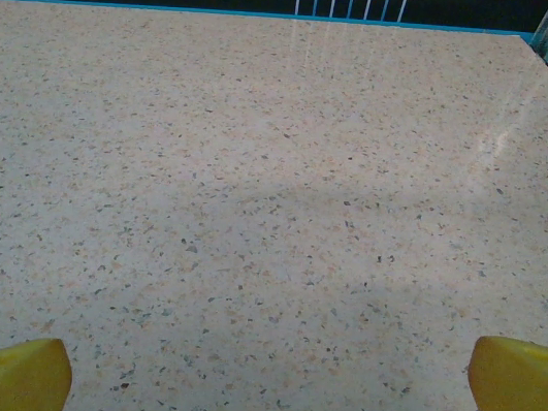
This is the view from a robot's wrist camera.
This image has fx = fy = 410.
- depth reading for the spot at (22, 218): 20.3 centimeters
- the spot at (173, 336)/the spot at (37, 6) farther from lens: the spot at (37, 6)
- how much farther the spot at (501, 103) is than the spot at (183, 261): 12.5 centimeters
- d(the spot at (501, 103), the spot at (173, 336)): 29.9 centimeters
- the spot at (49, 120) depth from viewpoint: 25.8 centimeters
